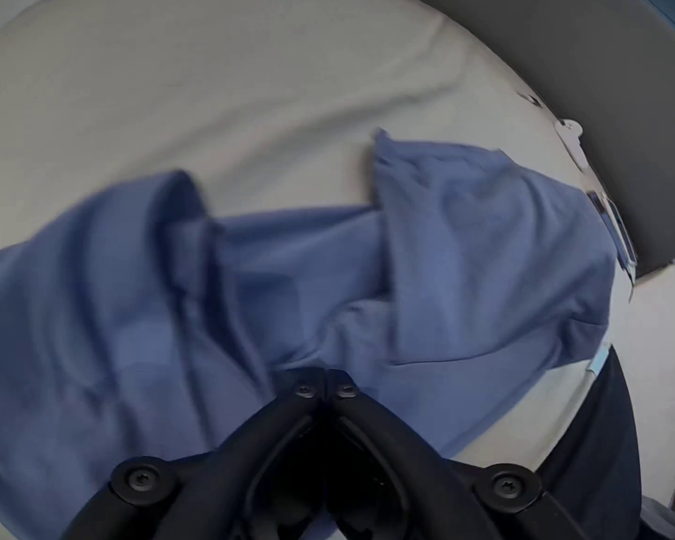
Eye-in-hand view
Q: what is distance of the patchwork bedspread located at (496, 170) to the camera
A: not in view
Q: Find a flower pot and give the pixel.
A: not in the image
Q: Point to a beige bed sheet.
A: (198, 78)
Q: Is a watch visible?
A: nope
